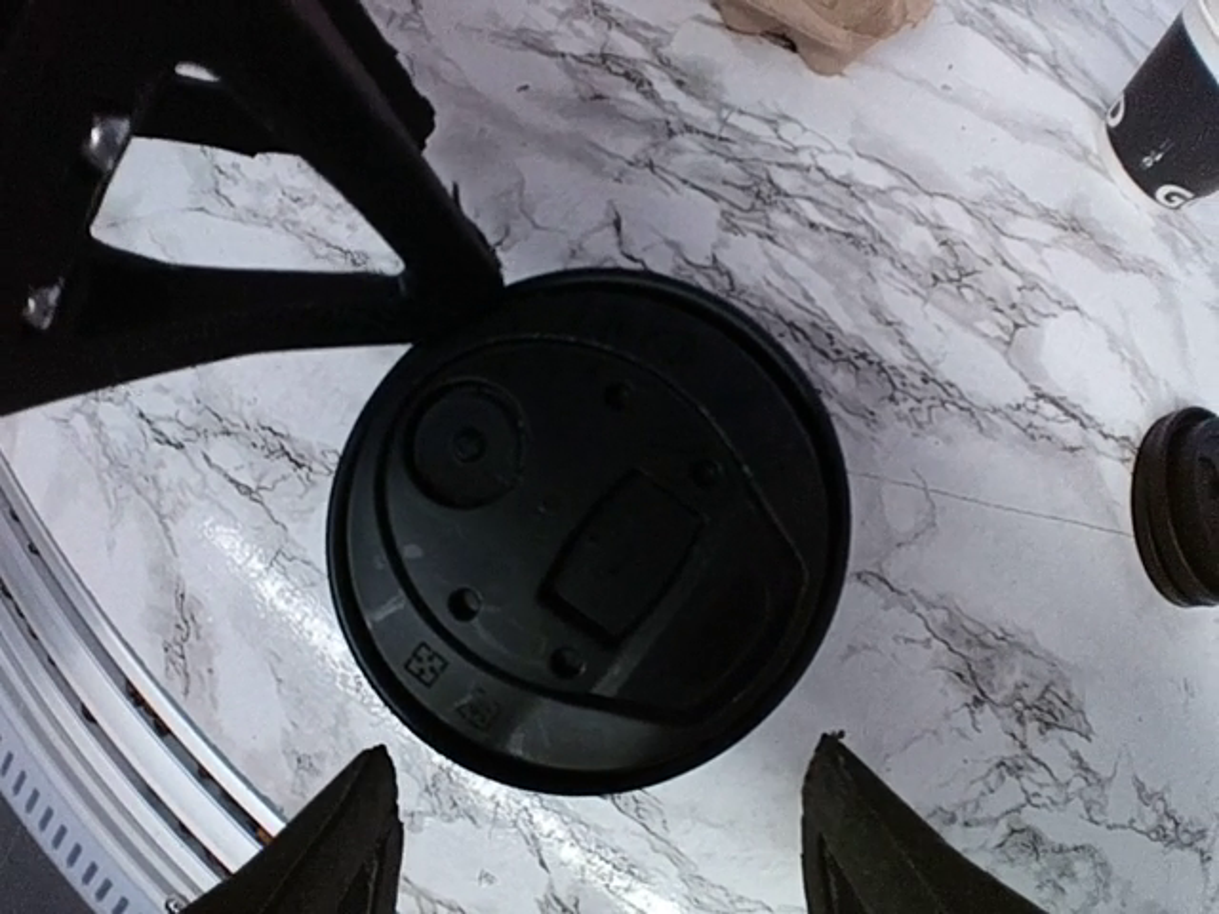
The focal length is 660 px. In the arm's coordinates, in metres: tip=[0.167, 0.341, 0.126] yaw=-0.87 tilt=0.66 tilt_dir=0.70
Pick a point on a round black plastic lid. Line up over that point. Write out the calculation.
Round black plastic lid: pixel (591, 522)
Going straight down, the gripper lands at: (601, 785)
Gap right in the image ~ -0.001 m
Gap up in the image ~ 0.041 m
Image right, in the arm's axes = (cos(yaw), sin(yaw)) = (cos(-0.87), sin(-0.87)) = (0.645, -0.764)
Image up, in the arm's axes = (-sin(yaw), cos(yaw)) = (0.764, 0.645)
Move = gap right * image right + gap up * image up = -0.001 * (0.645, -0.764) + 0.041 * (0.764, 0.645) = (0.031, 0.027) m
Goal = tip + move = (0.167, 0.341) + (0.031, 0.027) = (0.198, 0.368) m
Length of the move = sqrt(0.031**2 + 0.027**2) = 0.041 m
Already lined up (within 0.02 m)? 0.041 >= 0.02, so no
